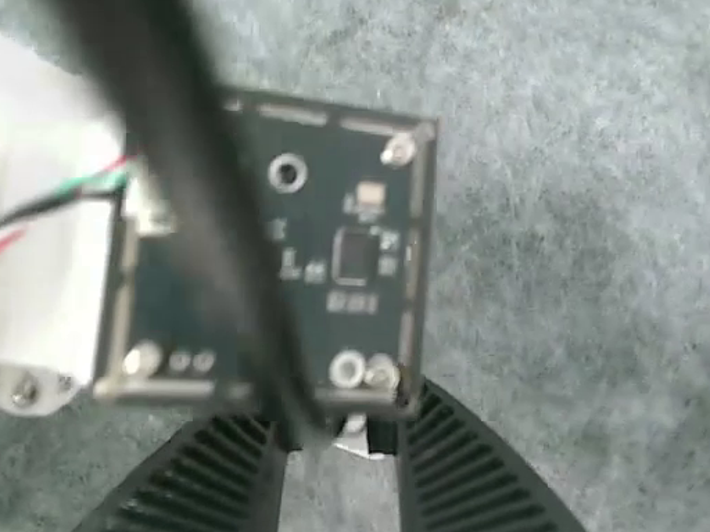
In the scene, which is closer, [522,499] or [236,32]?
[522,499]

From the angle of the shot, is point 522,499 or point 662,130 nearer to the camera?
point 522,499

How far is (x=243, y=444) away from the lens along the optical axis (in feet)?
0.32

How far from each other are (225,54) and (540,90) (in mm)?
113

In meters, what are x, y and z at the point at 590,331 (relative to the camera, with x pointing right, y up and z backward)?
(0.078, -0.022, -0.210)

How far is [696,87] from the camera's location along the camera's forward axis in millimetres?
211

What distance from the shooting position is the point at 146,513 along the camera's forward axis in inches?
3.29

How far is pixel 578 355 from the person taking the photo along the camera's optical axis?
209 millimetres

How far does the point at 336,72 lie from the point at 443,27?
42 mm

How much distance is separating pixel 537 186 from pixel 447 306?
0.05 meters

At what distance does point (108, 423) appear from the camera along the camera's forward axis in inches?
8.48

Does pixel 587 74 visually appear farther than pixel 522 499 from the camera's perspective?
Yes

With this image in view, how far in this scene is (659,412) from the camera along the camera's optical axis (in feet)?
0.67

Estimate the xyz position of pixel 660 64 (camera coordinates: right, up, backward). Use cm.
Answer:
(10.5, 6.9, -21.2)

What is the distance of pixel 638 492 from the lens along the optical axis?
204 millimetres

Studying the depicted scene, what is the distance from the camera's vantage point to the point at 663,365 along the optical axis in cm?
20.6

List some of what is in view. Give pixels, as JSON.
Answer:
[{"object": "black cable", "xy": [192, 176]}]

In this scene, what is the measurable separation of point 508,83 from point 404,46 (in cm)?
3.9
